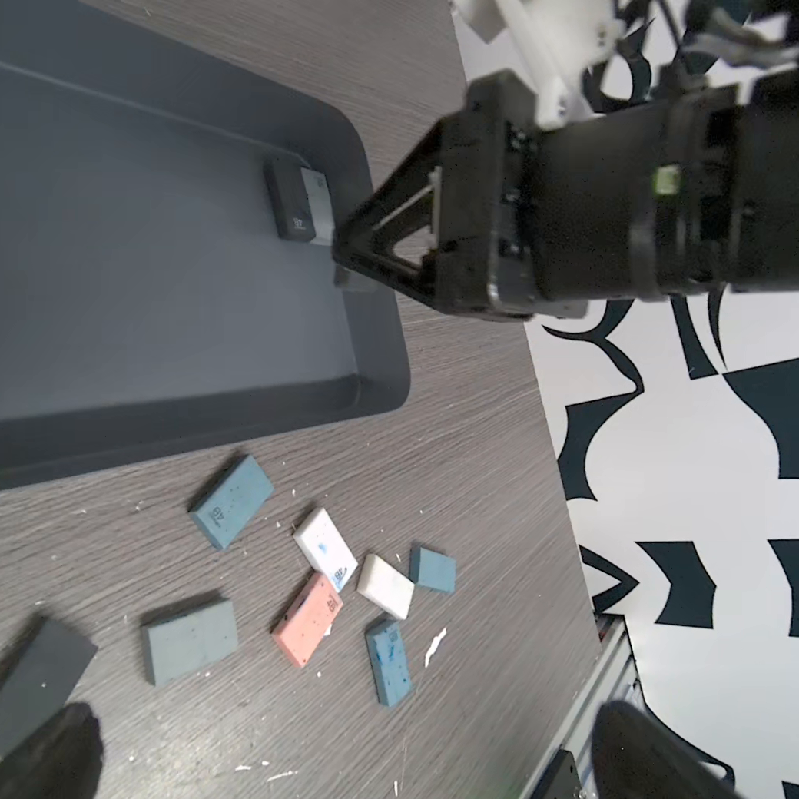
Question: Treating the image as a 2D array with row 0 at the bottom, is the white eraser at (316, 535) in a lower-numbered row than the dark grey eraser at (39, 683)?
Answer: no

Question: If they were exactly equal in size, which would fill more of the frame: the dark grey eraser at (39, 683) or the white eraser at (316, 535)?
Answer: the dark grey eraser

Question: To guard the dark grey eraser at (39, 683) against a sideways collision with the white eraser at (316, 535), on which side of the dark grey eraser at (39, 683) should a bumper go, right or left?
Answer: right

Question: To place a caption next to the dark grey eraser at (39, 683) outside the gap between the dark grey eraser at (39, 683) and the gripper, should it sit to the left or right of the dark grey eraser at (39, 683)?
Answer: left

Question: In the camera image, which side of the blue eraser at (223, 513), right or left, is the one farther from the gripper?
Answer: left

Question: Pulled directly away from the camera, would the dark grey eraser at (39, 683) lead the way ahead of the pink eraser at (316, 606)?
Answer: no

